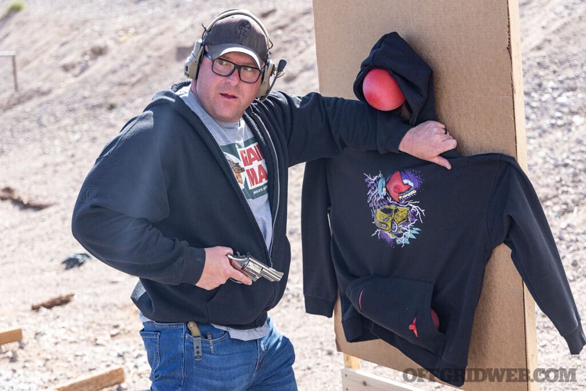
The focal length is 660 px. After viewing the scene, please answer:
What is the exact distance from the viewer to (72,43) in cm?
1402

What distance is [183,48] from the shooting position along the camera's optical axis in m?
11.3

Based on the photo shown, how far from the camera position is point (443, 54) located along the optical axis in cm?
245

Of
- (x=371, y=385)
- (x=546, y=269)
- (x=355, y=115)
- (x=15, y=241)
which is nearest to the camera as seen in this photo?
(x=546, y=269)

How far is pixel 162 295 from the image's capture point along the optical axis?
238 cm

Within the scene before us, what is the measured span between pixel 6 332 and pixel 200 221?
2.65m

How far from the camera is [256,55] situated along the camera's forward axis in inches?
94.3

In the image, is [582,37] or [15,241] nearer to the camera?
[582,37]

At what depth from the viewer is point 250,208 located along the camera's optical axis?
2422mm

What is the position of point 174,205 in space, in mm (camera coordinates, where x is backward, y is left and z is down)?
(-2318, 418, 34)

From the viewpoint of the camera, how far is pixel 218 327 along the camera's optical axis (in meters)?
2.39

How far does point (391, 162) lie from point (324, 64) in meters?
0.60

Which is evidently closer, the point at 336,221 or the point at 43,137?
the point at 336,221

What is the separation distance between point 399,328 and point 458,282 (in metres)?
0.29

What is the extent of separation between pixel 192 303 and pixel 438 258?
3.17ft

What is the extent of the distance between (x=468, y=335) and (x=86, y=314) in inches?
147

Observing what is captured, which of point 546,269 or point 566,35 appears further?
point 566,35

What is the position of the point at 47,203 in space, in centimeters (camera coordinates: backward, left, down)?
(-858, 321, 10)

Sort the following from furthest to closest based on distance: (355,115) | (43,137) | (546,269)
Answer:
(43,137) > (355,115) > (546,269)

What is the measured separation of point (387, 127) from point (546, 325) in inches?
88.7

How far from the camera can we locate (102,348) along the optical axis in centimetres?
470

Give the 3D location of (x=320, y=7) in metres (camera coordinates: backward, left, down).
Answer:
(-2.93, -0.12, -0.84)

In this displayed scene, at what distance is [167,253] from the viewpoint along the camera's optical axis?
2.15 meters
